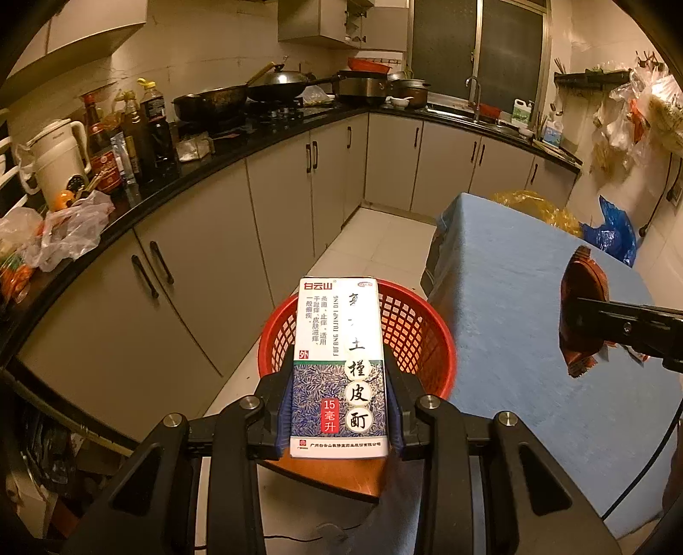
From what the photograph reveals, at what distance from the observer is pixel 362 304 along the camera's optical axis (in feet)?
0.355

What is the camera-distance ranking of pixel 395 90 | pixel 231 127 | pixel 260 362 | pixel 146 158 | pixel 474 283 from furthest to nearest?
1. pixel 395 90
2. pixel 231 127
3. pixel 146 158
4. pixel 474 283
5. pixel 260 362

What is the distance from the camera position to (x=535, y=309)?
31.0 centimetres

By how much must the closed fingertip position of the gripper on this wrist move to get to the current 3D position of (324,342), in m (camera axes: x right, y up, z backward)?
(-0.006, 0.013, 0.032)

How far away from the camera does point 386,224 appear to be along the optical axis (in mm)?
1778

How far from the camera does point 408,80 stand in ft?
4.663

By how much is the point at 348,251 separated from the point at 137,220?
4.077 feet

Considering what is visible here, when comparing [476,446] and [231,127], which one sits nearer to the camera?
[476,446]

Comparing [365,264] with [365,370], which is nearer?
[365,370]

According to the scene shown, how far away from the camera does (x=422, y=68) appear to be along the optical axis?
4.898ft

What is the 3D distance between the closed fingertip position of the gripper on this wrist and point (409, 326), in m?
0.220

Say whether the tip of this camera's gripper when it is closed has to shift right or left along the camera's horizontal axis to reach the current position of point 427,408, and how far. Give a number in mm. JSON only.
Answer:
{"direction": "right", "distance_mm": 28}

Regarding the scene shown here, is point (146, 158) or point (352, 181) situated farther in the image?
point (352, 181)

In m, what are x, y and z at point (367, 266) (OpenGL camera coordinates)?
(0.154, 0.101, -1.472)

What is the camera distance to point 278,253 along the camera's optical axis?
3.459 feet

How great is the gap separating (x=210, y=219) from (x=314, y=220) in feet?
2.238

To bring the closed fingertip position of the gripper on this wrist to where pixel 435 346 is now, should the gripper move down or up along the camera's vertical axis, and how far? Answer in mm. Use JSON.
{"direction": "down", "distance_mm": 38}

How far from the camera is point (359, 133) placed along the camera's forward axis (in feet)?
4.591

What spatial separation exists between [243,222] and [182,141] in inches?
12.90

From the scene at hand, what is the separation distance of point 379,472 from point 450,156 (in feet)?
5.481

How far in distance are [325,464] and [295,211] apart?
3.115ft

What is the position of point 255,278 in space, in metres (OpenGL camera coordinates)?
(-0.315, 0.019, -0.943)

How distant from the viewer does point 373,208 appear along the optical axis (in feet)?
6.290

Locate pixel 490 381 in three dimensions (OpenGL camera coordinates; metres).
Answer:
(0.163, -0.105, -0.236)

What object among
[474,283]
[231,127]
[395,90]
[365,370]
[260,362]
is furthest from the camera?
[395,90]

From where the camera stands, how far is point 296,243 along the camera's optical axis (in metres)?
1.171

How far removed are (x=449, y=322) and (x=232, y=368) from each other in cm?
90.2
